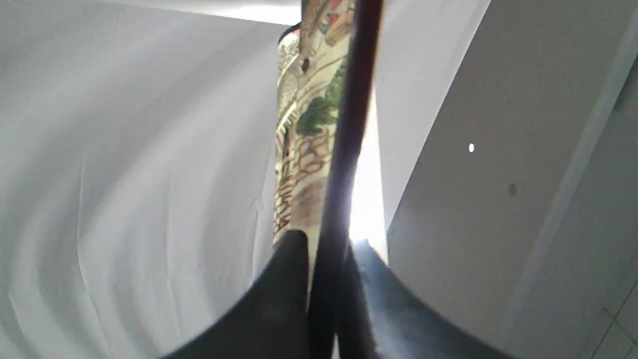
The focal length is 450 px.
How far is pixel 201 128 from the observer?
3.846ft

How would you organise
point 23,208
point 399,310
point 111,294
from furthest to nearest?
1. point 111,294
2. point 23,208
3. point 399,310

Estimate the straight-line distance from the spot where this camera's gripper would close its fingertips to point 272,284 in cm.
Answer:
3.7

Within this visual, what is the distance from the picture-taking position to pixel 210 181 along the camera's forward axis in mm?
1268

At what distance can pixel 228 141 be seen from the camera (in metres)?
1.23

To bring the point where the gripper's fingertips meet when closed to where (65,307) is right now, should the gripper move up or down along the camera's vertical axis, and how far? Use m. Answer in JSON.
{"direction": "down", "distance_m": 0.393}

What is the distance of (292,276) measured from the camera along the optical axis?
0.297ft

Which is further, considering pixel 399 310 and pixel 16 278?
pixel 16 278

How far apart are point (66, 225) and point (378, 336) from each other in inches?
48.97

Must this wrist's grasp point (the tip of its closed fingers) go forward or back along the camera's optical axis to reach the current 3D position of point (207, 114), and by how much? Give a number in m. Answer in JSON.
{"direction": "forward", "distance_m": 1.037}

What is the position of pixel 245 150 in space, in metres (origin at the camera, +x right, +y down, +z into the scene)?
(-0.193, -0.009, 1.267)

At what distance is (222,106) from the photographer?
45.85 inches

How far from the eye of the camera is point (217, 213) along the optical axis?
1.33 m

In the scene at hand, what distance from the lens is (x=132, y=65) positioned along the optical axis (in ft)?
3.30

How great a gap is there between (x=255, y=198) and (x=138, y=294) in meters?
0.45

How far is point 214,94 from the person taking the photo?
113.7 centimetres

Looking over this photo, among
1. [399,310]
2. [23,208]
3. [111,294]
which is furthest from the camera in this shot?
[111,294]

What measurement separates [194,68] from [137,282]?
666 millimetres

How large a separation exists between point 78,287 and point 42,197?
323mm

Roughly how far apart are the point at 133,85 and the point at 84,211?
0.36m

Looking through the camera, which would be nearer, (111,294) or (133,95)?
(133,95)

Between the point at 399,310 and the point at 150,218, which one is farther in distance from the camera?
the point at 150,218

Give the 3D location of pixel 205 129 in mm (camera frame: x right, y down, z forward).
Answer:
(-284, -63, 1178)

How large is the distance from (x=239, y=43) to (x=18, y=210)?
2.085 feet

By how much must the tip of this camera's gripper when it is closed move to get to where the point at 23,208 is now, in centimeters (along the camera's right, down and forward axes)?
(-66.8, 9.7, 91.4)

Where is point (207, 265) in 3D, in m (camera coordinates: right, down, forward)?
(-0.333, 0.350, 1.413)

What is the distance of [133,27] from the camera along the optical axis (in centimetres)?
95.9
